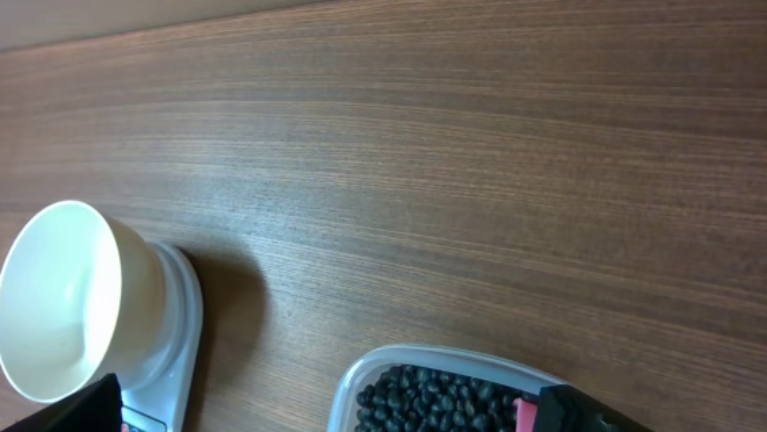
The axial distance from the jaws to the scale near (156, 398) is 9.1 in.
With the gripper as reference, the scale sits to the left.
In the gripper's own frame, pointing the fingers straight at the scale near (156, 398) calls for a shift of 6.5 in left and 8.8 in down.
